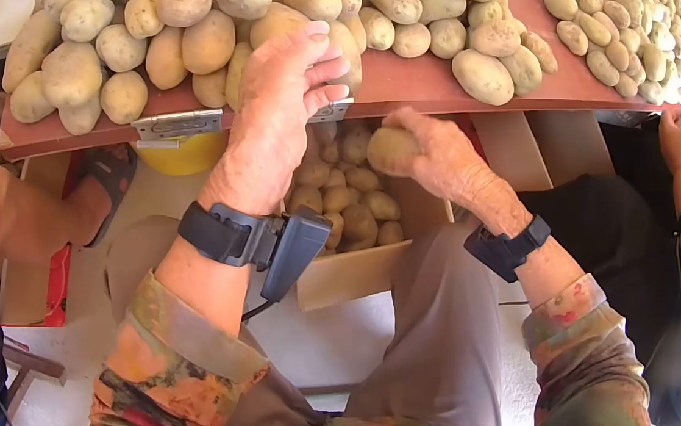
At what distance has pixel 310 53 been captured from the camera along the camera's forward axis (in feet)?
0.836

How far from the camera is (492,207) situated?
324 millimetres

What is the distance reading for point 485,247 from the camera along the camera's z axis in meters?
0.363

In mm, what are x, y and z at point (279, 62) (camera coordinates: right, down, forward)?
(-42, -100, 236)

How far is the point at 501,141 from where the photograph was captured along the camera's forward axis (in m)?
0.775

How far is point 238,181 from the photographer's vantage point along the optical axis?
0.751ft

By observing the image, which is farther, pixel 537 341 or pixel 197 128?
pixel 197 128

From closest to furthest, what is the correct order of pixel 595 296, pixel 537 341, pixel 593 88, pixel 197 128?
pixel 595 296 → pixel 537 341 → pixel 197 128 → pixel 593 88

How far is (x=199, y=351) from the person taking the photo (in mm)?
225

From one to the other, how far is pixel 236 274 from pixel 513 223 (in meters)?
0.238

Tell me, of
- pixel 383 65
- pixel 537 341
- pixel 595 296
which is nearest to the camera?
pixel 595 296

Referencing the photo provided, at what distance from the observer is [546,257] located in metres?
0.303

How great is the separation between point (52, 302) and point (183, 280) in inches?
24.35

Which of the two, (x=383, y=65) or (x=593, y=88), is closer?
(x=383, y=65)

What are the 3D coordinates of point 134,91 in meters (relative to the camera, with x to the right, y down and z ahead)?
(-0.209, -0.117, 0.323)

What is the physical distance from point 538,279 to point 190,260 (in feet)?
0.943

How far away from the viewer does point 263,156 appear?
23.5cm

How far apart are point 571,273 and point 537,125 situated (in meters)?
0.711

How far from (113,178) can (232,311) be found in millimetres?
620

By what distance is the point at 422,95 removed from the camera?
45.9cm

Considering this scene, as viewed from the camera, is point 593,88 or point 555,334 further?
point 593,88

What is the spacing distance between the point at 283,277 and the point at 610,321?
0.942ft

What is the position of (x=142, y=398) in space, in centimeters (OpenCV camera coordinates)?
(-13.2, 12.7, 20.3)
